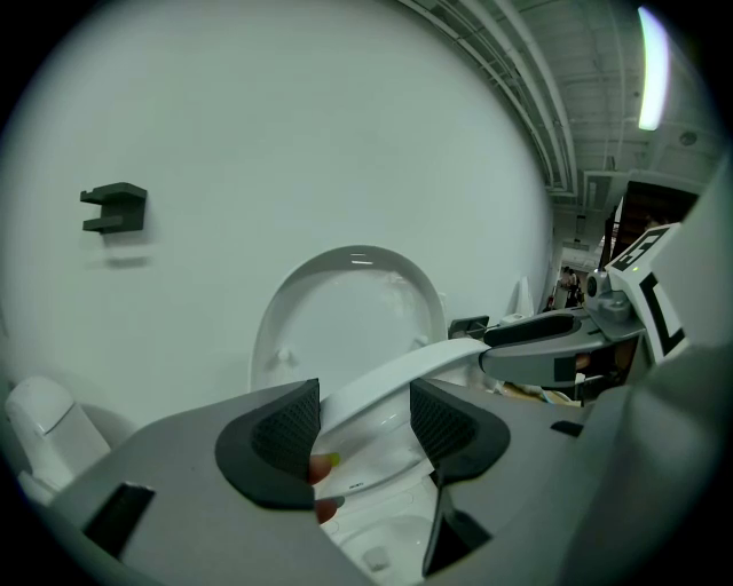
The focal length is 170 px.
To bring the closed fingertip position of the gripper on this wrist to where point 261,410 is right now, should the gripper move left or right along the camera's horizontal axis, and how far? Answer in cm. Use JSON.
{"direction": "left", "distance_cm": 4.5}

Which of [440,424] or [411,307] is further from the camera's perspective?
[411,307]

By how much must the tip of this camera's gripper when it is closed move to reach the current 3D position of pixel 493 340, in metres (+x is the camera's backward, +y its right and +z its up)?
(-0.052, 0.133, 0.003)

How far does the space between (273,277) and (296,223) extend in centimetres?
14.9

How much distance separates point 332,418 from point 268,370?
0.18 meters

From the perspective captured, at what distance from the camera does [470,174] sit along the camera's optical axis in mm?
668

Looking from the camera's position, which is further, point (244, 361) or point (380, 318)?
point (244, 361)

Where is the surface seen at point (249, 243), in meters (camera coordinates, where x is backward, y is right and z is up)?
(-0.361, -0.280, 0.125)

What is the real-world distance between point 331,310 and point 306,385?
184 millimetres

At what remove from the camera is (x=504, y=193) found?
2.870 ft

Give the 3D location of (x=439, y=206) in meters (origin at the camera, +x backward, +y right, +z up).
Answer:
(-0.617, 0.295, 0.354)

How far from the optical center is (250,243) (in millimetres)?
362

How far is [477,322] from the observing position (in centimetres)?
74.1

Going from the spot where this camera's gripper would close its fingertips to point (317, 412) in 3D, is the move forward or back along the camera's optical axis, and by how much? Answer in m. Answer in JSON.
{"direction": "back", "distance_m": 0.025}

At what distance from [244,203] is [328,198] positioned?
21.2 centimetres

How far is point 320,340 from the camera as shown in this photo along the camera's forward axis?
25.7cm

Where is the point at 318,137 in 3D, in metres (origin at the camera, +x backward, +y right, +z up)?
(-0.363, -0.126, 0.426)

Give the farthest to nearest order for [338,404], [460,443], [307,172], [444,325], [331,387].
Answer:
1. [307,172]
2. [444,325]
3. [331,387]
4. [338,404]
5. [460,443]

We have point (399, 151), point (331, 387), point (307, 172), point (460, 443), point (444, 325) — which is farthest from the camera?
point (399, 151)

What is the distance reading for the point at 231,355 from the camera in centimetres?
39.1

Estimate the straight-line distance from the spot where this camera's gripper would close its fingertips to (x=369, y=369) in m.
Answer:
0.20

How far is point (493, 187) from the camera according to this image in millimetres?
788

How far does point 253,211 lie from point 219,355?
0.39 meters

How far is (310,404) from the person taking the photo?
0.08 meters

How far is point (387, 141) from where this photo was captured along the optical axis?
1.480 feet

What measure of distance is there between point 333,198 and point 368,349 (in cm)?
39.6

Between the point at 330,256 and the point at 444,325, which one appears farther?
the point at 444,325
